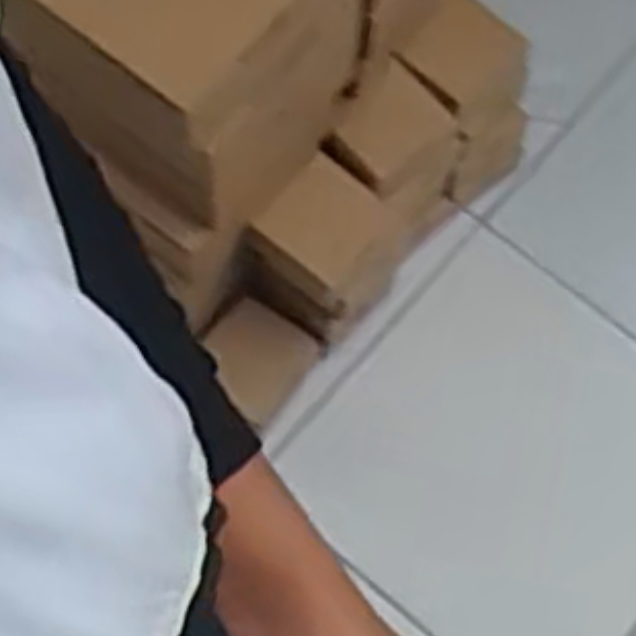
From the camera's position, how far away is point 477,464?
141.1cm

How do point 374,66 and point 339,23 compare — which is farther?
point 374,66

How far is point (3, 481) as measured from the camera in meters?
0.29

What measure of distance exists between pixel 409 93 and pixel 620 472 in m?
0.45

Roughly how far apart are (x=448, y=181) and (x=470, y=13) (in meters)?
0.19

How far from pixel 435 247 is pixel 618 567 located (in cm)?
41.1

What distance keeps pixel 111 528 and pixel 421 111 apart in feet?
3.55

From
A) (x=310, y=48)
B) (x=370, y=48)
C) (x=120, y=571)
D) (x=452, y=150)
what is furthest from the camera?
(x=452, y=150)

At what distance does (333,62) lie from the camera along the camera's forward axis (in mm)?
1238

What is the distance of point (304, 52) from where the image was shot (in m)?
1.14

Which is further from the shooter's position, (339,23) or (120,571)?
(339,23)

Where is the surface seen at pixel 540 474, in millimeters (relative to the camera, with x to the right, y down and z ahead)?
(229, 161, 1412)

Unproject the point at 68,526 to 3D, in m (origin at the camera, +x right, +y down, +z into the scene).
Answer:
(-0.056, 0.047, 0.310)

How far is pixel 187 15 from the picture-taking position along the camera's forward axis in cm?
97.7

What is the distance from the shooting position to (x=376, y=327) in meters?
1.49

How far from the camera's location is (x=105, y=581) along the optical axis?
1.050 feet

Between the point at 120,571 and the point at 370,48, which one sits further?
the point at 370,48

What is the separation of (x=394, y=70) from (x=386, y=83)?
0.59 inches

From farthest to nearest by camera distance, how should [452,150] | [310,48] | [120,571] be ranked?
[452,150] > [310,48] > [120,571]

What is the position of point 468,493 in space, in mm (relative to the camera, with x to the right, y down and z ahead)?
(153, 178, 1392)

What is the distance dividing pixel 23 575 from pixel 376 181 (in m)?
1.09

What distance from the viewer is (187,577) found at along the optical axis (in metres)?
0.35

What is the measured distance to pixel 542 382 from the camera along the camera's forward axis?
1.48 meters
